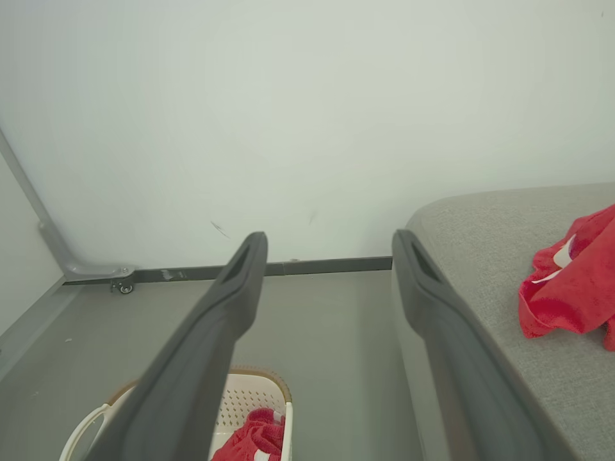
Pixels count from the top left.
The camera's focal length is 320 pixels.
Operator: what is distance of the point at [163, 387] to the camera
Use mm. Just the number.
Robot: 62
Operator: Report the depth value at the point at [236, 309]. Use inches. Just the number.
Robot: 3.4
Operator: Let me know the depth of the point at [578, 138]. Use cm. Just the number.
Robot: 68.4
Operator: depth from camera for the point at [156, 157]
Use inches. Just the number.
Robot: 31.5
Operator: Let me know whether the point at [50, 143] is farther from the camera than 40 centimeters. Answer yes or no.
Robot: Yes.
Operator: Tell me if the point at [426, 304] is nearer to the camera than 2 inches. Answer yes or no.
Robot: No.
